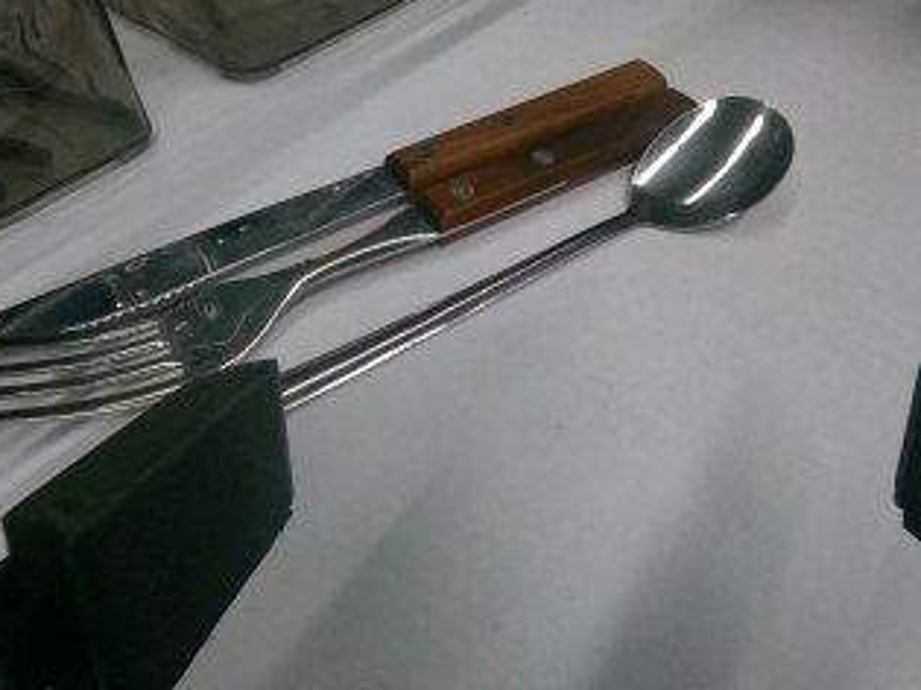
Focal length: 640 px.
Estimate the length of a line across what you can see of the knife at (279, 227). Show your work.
True span ≈ 18.9 cm
Edges: (12, 335), (660, 74)
Apparent span = √((660 - 12)² + (335 - 74)²) = 699 px
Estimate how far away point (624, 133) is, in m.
0.189
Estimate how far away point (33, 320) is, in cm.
13.5
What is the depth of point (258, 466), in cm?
7.8
